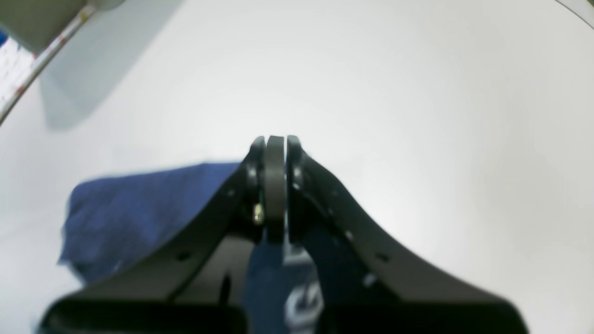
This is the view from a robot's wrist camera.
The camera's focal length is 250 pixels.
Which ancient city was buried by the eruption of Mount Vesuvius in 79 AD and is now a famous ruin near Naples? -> Pompeii
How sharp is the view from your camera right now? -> Quite blurry and out of focus.
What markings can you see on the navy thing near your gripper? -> White patches along its edges.
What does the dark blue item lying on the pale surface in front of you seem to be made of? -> It seems to be made of soft fabric.
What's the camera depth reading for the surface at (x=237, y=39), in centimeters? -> 27.4
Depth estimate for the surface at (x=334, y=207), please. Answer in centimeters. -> 7.5
